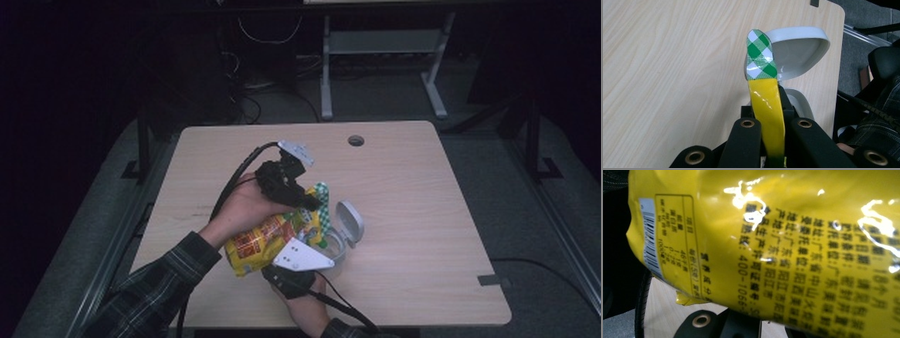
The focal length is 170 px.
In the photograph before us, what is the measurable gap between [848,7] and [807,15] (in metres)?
1.313

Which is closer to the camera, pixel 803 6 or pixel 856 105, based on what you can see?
pixel 856 105

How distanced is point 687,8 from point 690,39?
0.074 metres

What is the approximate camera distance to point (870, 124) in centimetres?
25.7

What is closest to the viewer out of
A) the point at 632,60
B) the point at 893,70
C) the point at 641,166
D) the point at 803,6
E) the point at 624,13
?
the point at 641,166

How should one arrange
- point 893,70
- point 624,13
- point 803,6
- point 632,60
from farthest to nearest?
point 803,6, point 893,70, point 624,13, point 632,60

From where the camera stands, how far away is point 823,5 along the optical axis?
41.7 cm

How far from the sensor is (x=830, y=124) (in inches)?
11.95

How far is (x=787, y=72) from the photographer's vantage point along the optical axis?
0.194 metres

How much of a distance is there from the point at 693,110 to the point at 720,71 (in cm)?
8.2

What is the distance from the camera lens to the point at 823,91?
1.073 ft

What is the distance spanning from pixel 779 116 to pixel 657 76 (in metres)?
0.262

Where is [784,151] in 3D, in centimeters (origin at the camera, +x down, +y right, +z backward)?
(3.1, 1.5, -7.7)

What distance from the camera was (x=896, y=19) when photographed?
1477 mm

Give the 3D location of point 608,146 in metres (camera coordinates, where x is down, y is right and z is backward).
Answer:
(0.086, -0.200, -0.230)

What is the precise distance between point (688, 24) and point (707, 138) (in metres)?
0.217

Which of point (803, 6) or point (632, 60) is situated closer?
point (632, 60)

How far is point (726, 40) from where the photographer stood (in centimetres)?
32.7

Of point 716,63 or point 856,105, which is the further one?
point 856,105

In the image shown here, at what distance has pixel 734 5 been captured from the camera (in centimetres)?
36.1

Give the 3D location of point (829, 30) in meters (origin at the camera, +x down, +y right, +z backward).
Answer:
(-0.123, 0.180, -0.389)

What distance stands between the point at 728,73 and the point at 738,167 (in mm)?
259

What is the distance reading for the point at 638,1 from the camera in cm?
32.3
